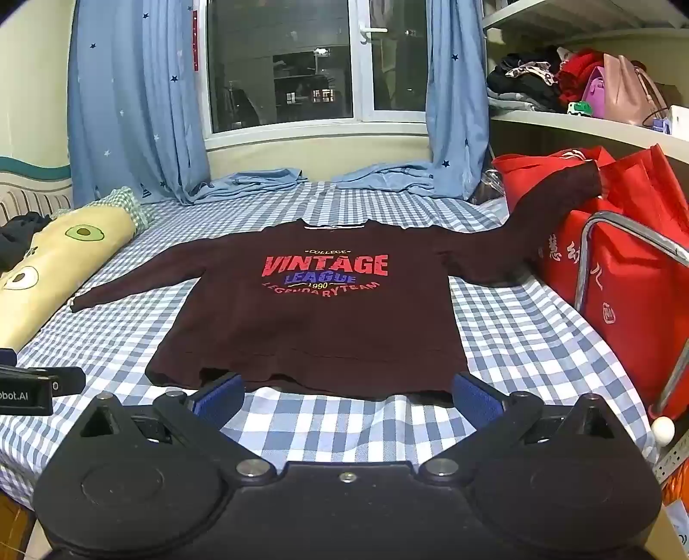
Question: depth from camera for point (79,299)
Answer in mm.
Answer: 656 mm

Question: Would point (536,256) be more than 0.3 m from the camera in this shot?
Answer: Yes

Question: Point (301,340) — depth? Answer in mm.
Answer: 486 mm

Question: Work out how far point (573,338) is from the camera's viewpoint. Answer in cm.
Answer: 44.6 cm

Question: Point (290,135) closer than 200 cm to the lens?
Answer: Yes

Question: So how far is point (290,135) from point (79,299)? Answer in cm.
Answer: 121.4 cm

